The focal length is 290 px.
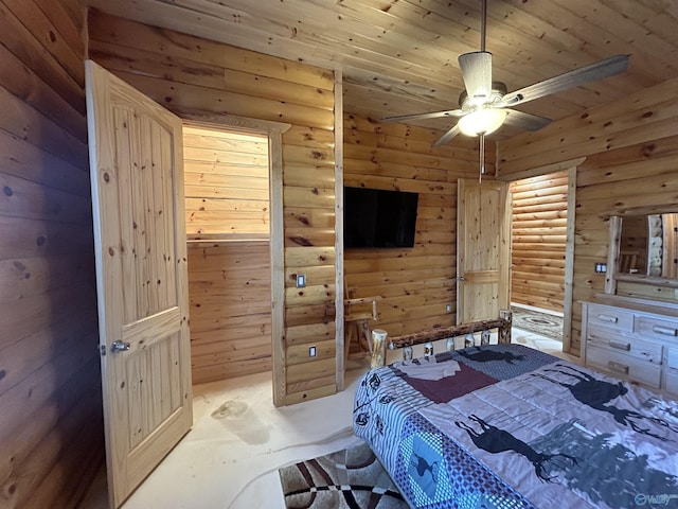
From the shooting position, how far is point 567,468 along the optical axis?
1.03 metres

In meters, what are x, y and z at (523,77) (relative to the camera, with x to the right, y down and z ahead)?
(1.76, -1.68, 2.81)

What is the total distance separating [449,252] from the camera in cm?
428

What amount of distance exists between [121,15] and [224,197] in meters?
1.54

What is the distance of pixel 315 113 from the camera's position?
2.60 meters

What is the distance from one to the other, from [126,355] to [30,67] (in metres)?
1.48

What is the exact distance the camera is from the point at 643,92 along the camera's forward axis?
9.87ft

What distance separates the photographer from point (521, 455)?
3.57ft

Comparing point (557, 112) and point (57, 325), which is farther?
point (557, 112)

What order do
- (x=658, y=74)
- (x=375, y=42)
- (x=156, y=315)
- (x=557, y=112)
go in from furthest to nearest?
(x=557, y=112), (x=658, y=74), (x=375, y=42), (x=156, y=315)

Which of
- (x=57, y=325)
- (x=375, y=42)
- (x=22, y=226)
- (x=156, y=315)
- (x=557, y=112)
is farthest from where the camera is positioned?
(x=557, y=112)

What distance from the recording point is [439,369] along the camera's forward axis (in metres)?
1.79

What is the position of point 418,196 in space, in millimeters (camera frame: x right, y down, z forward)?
(1080, -779, 3971)

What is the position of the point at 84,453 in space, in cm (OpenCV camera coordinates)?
(-153, 119, 176)

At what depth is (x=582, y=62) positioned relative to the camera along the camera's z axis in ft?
8.38

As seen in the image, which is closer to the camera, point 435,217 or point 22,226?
point 22,226

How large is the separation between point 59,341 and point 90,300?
477 millimetres

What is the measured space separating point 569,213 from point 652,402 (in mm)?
2936

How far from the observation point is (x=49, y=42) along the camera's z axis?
1.50 m

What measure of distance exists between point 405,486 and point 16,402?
166 cm

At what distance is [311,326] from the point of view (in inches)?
106

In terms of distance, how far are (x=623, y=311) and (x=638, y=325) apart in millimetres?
149

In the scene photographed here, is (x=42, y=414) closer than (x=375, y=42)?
Yes
